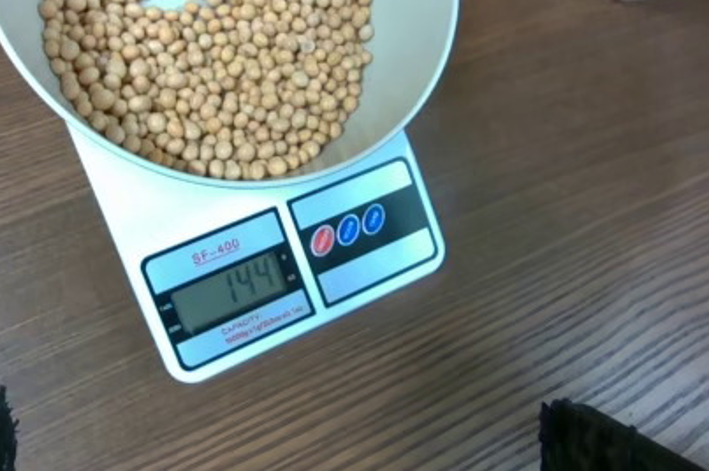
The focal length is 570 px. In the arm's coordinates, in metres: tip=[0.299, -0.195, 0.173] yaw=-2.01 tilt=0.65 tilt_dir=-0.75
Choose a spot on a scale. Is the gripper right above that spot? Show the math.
Scale: pixel (118, 197)
Spot straight below the gripper: (205, 355)
Offset right in the picture ≈ -0.041 m
Offset up in the picture ≈ 0.069 m
Picture right, in the arm's axes = (cos(yaw), sin(yaw)) = (cos(-2.01), sin(-2.01)) = (-0.425, -0.905)
Picture up, in the arm's axes = (-sin(yaw), cos(yaw)) = (0.905, -0.425)
Move = offset right × picture right + offset up × picture up = -0.041 × (-0.425, -0.905) + 0.069 × (0.905, -0.425) = (0.080, 0.008) m
Target = tip + move = (0.299, -0.195) + (0.080, 0.008) = (0.379, -0.187) m
Distance to move = √(0.080² + 0.008²) = 0.080 m
Lined up (within 0.02 m)? 0.080 ≥ 0.02, so no
